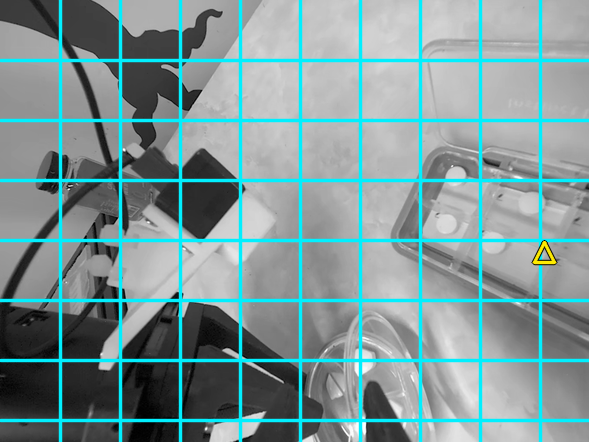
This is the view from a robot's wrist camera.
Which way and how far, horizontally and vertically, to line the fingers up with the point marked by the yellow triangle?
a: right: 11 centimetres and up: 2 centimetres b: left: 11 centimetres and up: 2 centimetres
a
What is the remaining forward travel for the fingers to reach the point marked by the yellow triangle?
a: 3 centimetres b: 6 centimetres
b
